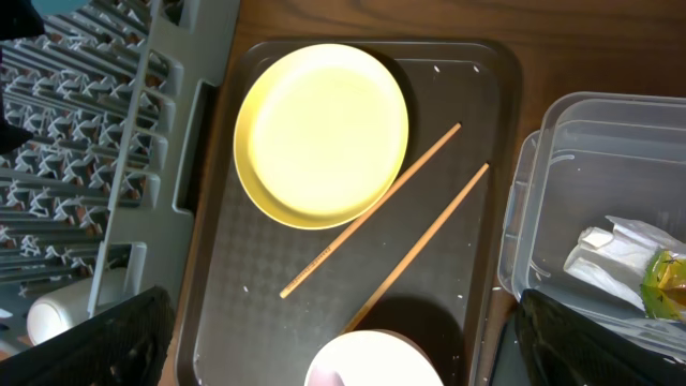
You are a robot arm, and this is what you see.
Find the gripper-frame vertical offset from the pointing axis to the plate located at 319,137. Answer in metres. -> For the arm to point straight at the plate located at 319,137, its up/down shift in gripper coordinates is 0.027 m down.
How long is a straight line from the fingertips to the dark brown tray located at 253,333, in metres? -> About 0.306 m.
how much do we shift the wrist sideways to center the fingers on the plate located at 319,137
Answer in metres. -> It comes to 0.022 m left.
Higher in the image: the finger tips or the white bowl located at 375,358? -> The finger tips are higher in the image.
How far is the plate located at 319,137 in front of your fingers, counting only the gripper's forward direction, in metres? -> That'd be 0.277 m.
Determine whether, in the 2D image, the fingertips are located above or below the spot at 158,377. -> In the 2D image, the fingertips are above the spot at 158,377.
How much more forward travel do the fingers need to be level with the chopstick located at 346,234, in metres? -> 0.219 m along the approach axis.
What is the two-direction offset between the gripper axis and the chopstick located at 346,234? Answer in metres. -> Move the gripper 0.005 m right and 0.108 m down.
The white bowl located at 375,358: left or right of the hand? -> Going by the photo, right.
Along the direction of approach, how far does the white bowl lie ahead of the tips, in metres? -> Close to 0.147 m.
